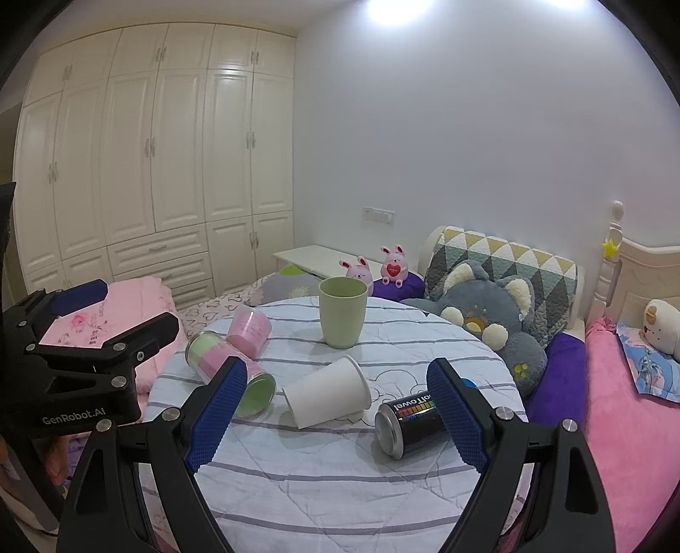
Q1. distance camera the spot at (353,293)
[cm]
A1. Approximately 43.8 cm

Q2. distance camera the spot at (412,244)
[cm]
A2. Approximately 142.5 cm

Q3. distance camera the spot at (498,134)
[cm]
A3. Approximately 86.0 cm

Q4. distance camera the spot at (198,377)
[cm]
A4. Approximately 34.0 cm

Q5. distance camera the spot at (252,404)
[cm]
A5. Approximately 28.2 cm

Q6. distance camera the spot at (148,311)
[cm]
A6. Approximately 89.7 cm

